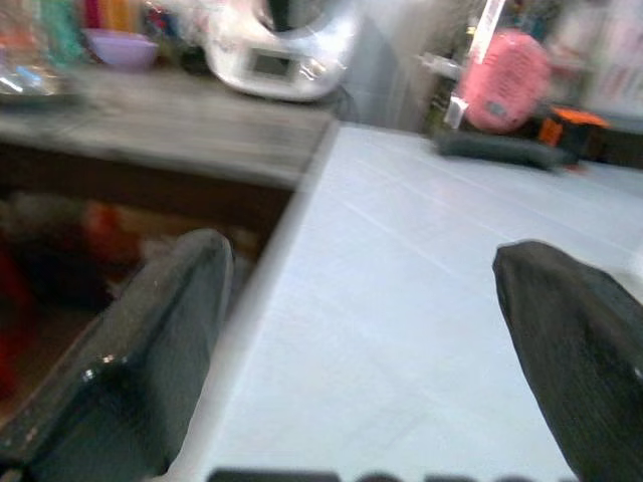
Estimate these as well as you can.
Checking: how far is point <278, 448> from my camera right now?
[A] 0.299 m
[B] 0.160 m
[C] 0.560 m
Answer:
[B] 0.160 m
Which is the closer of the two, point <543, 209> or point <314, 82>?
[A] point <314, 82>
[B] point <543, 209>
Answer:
[B] point <543, 209>
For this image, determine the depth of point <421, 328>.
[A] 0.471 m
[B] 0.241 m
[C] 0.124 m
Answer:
[B] 0.241 m
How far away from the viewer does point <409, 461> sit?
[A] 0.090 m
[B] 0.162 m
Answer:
[B] 0.162 m
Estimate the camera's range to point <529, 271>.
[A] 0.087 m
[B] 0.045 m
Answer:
[A] 0.087 m
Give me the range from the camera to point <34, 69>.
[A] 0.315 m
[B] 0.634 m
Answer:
[B] 0.634 m
